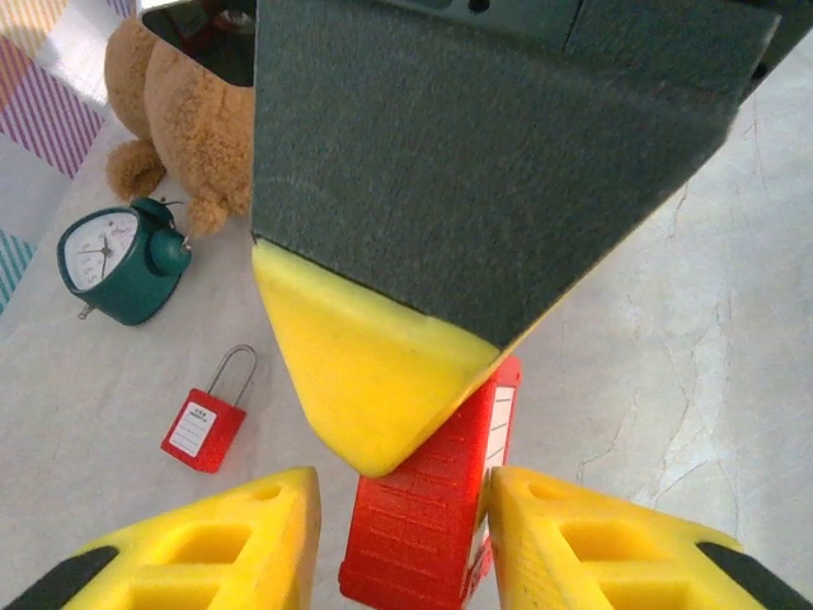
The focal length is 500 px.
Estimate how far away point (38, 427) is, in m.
0.406
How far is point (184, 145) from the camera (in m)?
0.336
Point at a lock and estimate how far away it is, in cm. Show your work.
Location: (201, 432)
Endpoints: (186, 463), (247, 344)
Size in pixels = sqrt((247 - 186)^2 + (463 - 344)^2) = 134 px
Physical size: about 9.0 cm
Depth = focal length * physical size / size in pixels = 500 * 9.0 / 134 = 33.6 cm
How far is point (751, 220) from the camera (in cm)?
28.2
